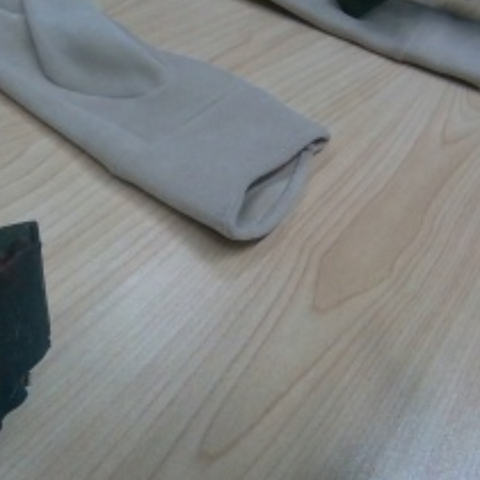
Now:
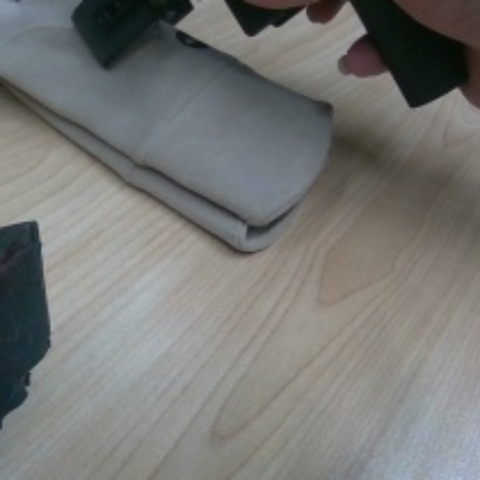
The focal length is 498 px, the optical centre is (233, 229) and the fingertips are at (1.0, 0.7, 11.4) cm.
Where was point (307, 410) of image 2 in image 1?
[301, 425]
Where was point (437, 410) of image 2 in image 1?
[438, 425]
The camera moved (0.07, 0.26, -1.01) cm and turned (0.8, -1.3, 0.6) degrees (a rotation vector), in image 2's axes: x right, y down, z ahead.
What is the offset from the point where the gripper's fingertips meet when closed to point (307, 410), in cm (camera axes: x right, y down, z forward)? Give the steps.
In image 1: (301, 425)
Lens distortion: small
Without the rotation = (301, 425) rotated by (-0.8, 1.3, -0.6) degrees = (315, 433)
Shift in y = 433 - 410 = 23 px
Pixels from centre = 433 - 229 = 204 px
Depth = (focal length * move down - pixels from centre * move ahead) / shift = (498 * 0.26 - 204 * (-1.01)) / 23 = (129.48 - (-206.04)) / 23 = 335.52 / 23 = 14.6 cm
Right of the camera = (x - centre x) * depth / focal length = (307 - 233) * 14.6 / 498 = 2.2 cm
Down from the camera = (y - centre y) * depth / focal length = (410 - 229) * 14.6 / 498 = 5.3 cm
From the fingertips = (right, down, depth) - fingertips = (2.2, 5.3, 14.6) - (1.0, 0.7, 11.4) = (1.2, 4.6, 3.2) cm
If I closed now, would that point be between the fingertips? no
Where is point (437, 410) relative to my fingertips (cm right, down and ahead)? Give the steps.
In image 1: (438, 425)
Lens distortion: small
Without the rotation = (438, 425) rotated by (-0.8, 1.3, -0.6) degrees = (455, 433)
Shift in y = 433 - 410 = 23 px
Pixels from centre = 433 - 229 = 204 px
Depth = (focal length * move down - pixels from centre * move ahead) / shift = (498 * 0.26 - 204 * (-1.01)) / 23 = (129.48 - (-206.04)) / 23 = 335.52 / 23 = 14.6 cm
Right of the camera = (x - centre x) * depth / focal length = (437 - 233) * 14.6 / 498 = 6.0 cm
Down from the camera = (y - centre y) * depth / focal length = (410 - 229) * 14.6 / 498 = 5.3 cm
From the fingertips = (right, down, depth) - fingertips = (6.0, 5.3, 14.6) - (1.0, 0.7, 11.4) = (5.0, 4.6, 3.2) cm
If I closed now, would that point be between the fingertips? no
